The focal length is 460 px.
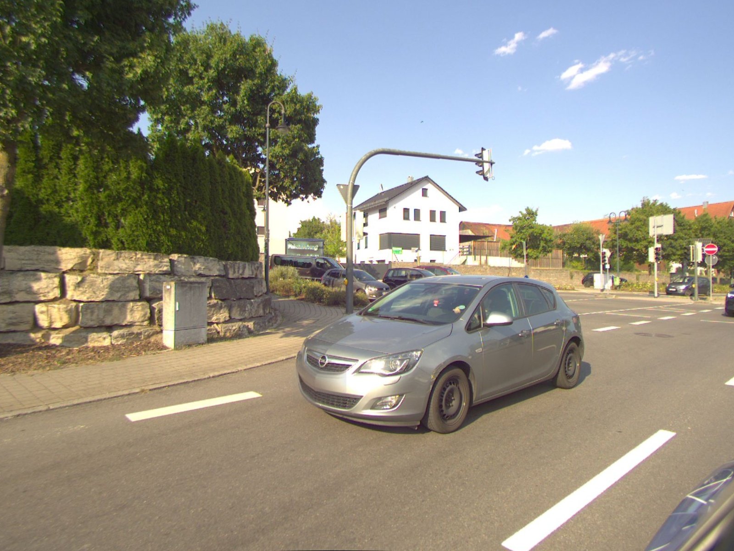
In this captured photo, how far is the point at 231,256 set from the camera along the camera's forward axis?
10.9m

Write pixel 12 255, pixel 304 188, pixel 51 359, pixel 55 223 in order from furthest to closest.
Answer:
1. pixel 304 188
2. pixel 55 223
3. pixel 12 255
4. pixel 51 359

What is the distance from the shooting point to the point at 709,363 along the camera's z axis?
26.9ft

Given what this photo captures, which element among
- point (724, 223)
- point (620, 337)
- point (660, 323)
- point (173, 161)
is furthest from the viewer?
point (724, 223)

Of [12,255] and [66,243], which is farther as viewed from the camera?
[66,243]

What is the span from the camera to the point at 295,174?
53.7ft

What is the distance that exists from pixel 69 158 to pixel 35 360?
4129 millimetres

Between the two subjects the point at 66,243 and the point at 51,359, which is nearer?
the point at 51,359

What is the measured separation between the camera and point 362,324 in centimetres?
488

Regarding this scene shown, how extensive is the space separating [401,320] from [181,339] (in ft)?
16.6

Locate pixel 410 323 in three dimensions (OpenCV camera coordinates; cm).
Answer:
(45, 49, 483)

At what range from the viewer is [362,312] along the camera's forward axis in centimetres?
558

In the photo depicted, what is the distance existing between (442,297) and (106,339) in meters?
5.96

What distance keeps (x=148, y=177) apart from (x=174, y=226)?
3.62ft

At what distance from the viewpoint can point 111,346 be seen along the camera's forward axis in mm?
7568

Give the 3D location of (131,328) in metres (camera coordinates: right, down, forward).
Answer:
(-4.40, 0.96, 8.23)

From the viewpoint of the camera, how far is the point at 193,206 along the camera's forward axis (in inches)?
398

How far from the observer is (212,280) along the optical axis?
989 cm

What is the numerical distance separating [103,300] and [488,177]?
16497mm

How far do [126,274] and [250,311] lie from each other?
2892 mm

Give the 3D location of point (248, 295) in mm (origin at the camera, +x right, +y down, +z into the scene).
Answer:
(-2850, 464, 10809)

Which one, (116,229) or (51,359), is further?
(116,229)

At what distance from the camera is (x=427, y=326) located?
4598 mm
